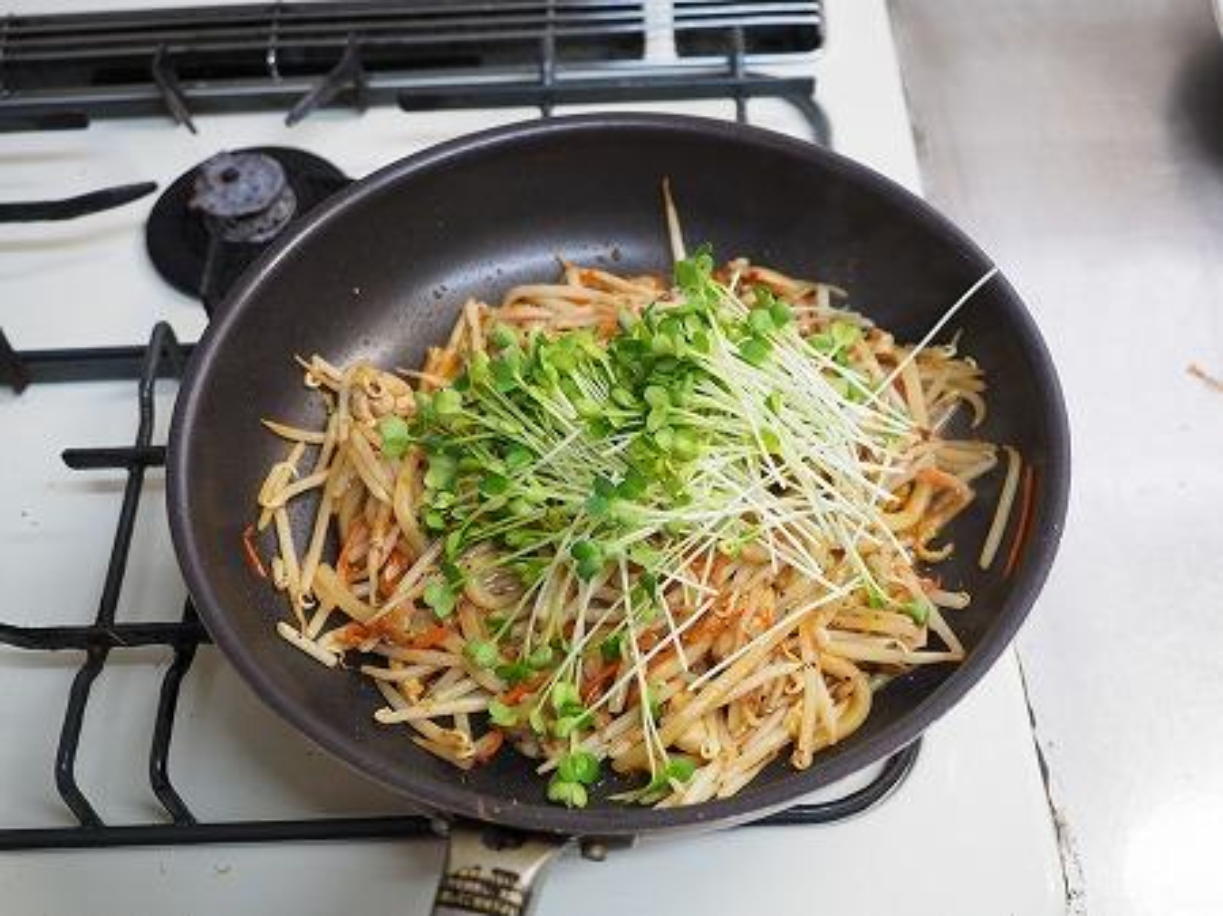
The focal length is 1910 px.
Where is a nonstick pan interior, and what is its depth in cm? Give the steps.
Position in the image: (512, 237)
Opposite edges: (178, 441), (1034, 327)
Apparent span = sqrt((1034 - 178)^2 + (441 - 327)^2) = 864 px
True span: about 28.2 cm
Depth = focal length * true span / apparent span = 1910 * 28.2 / 864 = 62.3 cm
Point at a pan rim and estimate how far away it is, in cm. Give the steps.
Position in the image: (550, 814)
Opposite edges: (167, 487), (1064, 520)
Apparent span = sqrt((1064 - 167)^2 + (520 - 487)^2) = 898 px
True span: about 24.0 cm
Depth = focal length * true span / apparent span = 1910 * 24.0 / 898 = 51.0 cm
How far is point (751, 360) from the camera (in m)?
0.58
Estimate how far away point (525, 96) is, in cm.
70.3
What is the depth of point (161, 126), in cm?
71.6
